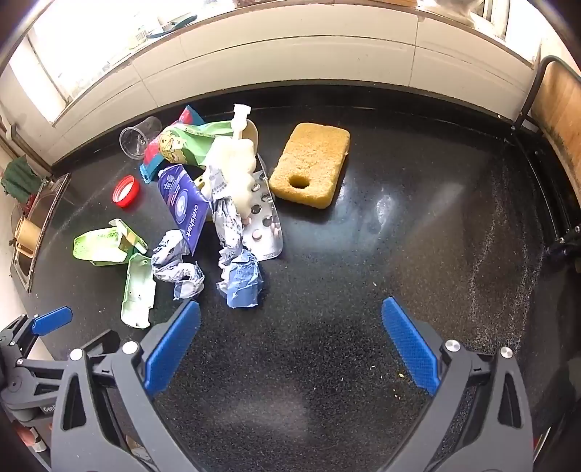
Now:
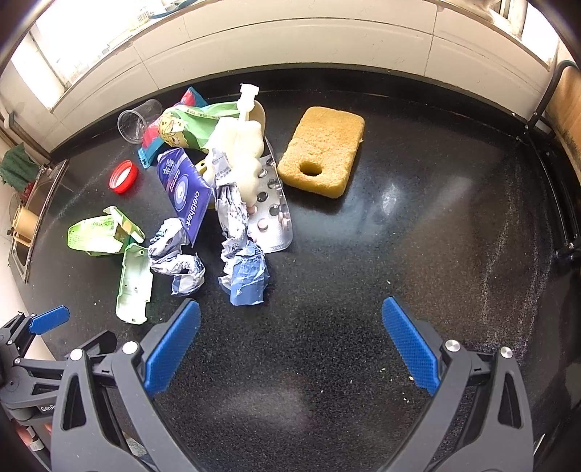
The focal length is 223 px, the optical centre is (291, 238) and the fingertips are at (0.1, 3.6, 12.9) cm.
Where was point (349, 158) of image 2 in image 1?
[334, 171]
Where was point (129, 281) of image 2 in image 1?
[133, 289]
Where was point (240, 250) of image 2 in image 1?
[236, 257]
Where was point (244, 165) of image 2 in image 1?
[238, 181]
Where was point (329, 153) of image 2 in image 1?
[316, 166]
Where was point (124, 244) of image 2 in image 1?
[128, 254]
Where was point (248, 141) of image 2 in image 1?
[241, 158]
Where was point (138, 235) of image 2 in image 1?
[141, 246]
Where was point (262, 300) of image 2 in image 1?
[256, 303]
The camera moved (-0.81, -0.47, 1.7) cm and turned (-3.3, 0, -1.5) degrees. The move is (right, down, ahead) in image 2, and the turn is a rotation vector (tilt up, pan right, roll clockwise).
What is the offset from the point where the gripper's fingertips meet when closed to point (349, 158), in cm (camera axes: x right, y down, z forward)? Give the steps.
Match in image 1: (334, 171)
Lens distortion: too large to triangulate
Depth ~ 19.0 cm
Right of the camera ~ 5.2 cm
Down from the camera ~ -7.3 cm
From the fingertips = (right, down, depth) - fingertips = (5.2, -7.3, 19.0) - (0.1, 3.6, 12.9) = (5.1, -10.9, 6.1) cm
Between the fingers? no
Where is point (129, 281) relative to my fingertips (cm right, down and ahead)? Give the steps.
Match in image 1: (133, 289)
Lens distortion: too large to triangulate
Depth ~ 18.2 cm
Right of the camera ~ -16.8 cm
Down from the camera ~ 4.5 cm
From the fingertips = (right, down, depth) - fingertips = (-16.8, 4.5, 18.2) - (0.1, 3.6, 12.9) = (-16.9, 0.9, 5.3) cm
Between the fingers? no
